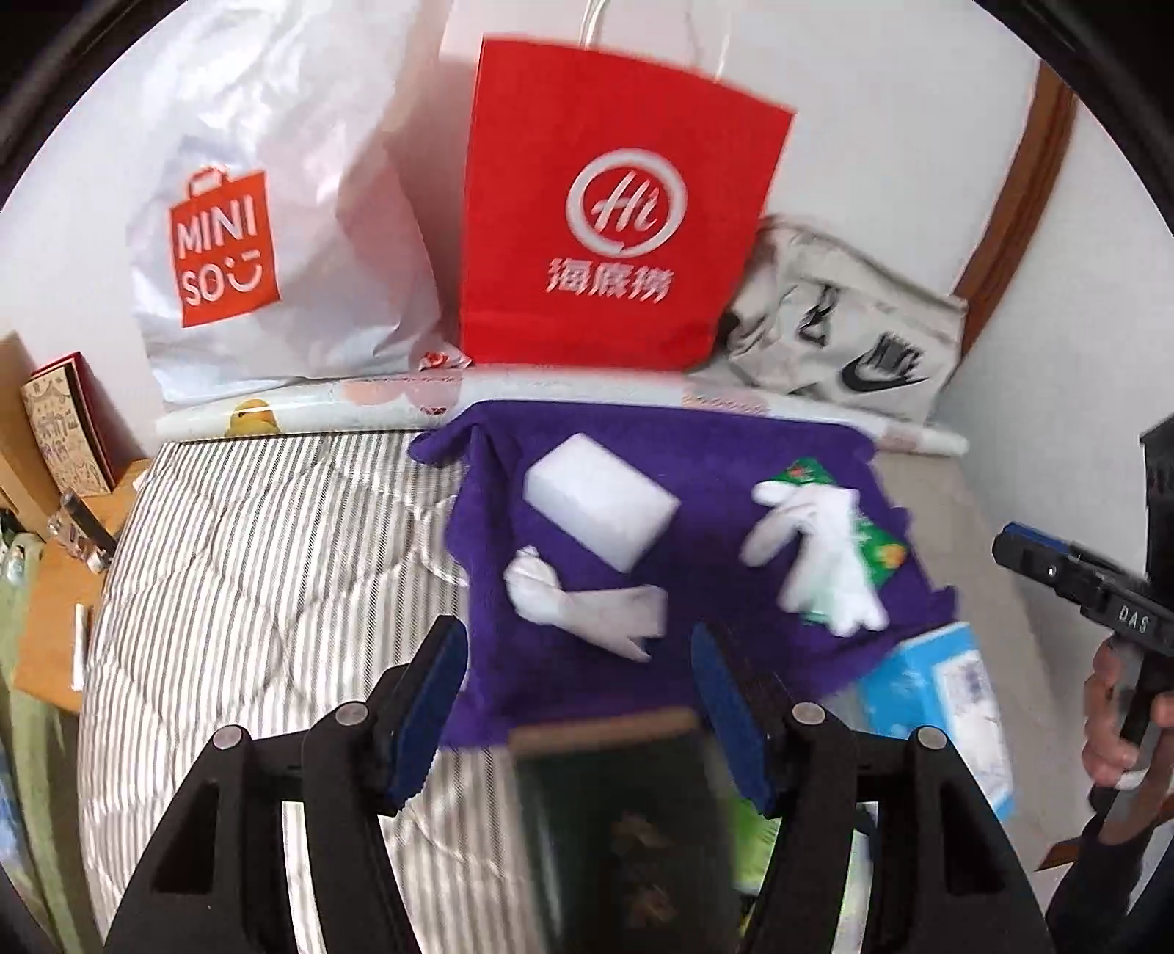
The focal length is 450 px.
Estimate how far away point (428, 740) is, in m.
0.081
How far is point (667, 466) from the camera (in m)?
0.327
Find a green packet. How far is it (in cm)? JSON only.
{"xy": [877, 547], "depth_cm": 29.9}
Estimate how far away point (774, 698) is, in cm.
7.9
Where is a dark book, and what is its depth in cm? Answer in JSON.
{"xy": [624, 823], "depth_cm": 13.8}
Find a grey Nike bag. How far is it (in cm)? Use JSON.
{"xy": [844, 331], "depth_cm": 35.6}
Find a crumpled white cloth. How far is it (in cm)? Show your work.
Pixel: (588, 606)
Opposite edges: (505, 572), (664, 631)
Apparent size = √((664 - 505)² + (631 - 572)²) = 170 px
Physical size ≈ 9.3 cm
Depth = focal length × physical size / apparent size = 450 × 9.3 / 170 = 24.6 cm
